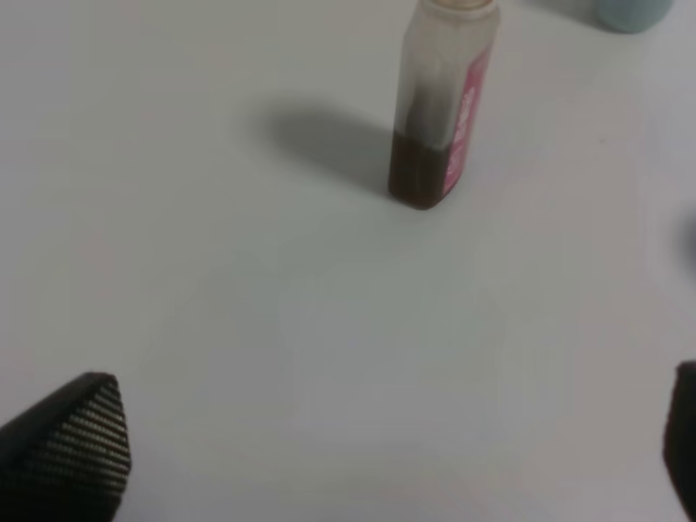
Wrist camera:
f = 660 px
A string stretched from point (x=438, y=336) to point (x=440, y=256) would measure 6cm.
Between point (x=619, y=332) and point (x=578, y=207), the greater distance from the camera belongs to point (x=578, y=207).
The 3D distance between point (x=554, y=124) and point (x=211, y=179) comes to 24cm.
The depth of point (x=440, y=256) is 39cm.
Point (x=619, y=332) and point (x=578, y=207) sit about 9cm from each other.
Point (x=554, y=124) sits 47cm from the camera.
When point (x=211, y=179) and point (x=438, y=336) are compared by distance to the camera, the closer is point (x=438, y=336).
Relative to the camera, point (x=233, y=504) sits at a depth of 29cm.
